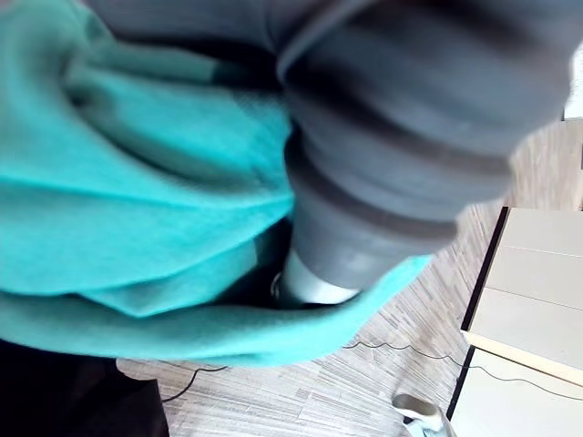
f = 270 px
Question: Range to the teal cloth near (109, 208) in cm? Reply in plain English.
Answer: About 6.9 centimetres.

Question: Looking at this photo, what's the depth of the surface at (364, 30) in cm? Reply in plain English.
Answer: I'd estimate 4.3 centimetres.

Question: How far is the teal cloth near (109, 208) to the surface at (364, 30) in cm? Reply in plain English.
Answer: Straight line: 6.8 centimetres.

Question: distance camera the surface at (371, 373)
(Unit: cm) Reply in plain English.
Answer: About 136.2 centimetres from the camera.

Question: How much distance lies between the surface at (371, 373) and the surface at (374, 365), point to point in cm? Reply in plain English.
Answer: 4.3 centimetres or so.

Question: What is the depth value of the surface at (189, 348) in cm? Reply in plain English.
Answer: I'd estimate 7.8 centimetres.

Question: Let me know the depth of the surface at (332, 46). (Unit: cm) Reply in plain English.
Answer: It's about 4.7 centimetres away.

